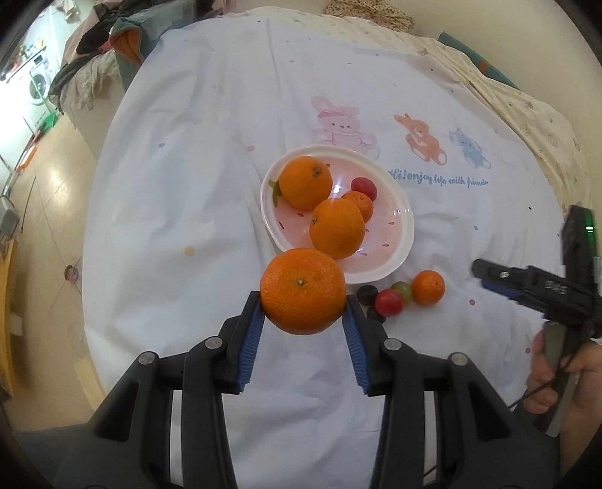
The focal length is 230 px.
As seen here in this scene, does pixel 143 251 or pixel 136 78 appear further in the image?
pixel 136 78

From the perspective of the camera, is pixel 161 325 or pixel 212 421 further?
pixel 161 325

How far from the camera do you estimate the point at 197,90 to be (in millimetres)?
313

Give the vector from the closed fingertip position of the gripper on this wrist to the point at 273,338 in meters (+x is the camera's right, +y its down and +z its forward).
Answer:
(-0.027, 0.057, 0.073)

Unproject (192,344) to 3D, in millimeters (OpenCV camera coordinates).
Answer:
(-100, 94, 178)

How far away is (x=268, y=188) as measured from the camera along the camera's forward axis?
26.0 centimetres

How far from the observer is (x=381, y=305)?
0.713 feet

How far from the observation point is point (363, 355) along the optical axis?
75 mm

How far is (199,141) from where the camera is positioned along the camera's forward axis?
0.281 metres

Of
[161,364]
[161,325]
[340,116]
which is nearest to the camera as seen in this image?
[161,364]

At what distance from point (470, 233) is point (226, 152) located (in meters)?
0.394

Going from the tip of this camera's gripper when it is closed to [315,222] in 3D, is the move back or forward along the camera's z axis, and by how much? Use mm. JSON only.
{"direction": "forward", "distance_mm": 102}

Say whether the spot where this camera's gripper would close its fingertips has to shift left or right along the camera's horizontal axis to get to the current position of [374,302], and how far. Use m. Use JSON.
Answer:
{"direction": "right", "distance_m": 0.078}

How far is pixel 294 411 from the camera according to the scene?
17.3 cm

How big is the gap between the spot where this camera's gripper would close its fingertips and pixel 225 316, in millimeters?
105

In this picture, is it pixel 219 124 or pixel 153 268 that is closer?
pixel 153 268

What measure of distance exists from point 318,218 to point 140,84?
14.09 inches

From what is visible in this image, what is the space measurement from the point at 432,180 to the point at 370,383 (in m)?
0.377

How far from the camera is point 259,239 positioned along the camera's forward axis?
0.246m

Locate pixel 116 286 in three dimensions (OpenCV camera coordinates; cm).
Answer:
(-19.3, 4.7, 18.0)

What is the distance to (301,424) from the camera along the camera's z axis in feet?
0.551

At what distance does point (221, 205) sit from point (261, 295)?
16.3cm

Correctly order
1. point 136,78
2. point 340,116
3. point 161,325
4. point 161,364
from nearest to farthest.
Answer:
1. point 161,364
2. point 161,325
3. point 136,78
4. point 340,116

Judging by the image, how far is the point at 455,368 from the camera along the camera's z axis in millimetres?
58

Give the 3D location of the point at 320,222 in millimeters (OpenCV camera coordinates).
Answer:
(17, -19, 228)

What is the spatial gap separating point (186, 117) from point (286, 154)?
180 millimetres

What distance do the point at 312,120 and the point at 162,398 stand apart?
15.85 inches
